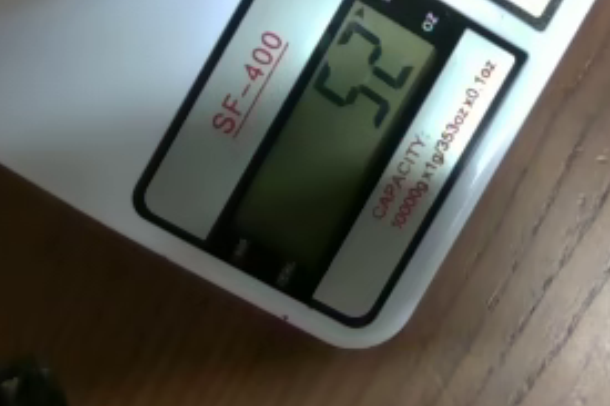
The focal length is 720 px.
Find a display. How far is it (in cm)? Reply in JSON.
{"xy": [313, 180], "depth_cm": 14.8}
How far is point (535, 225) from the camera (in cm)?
16.8
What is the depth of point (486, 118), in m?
0.151
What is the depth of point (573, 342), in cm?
16.8
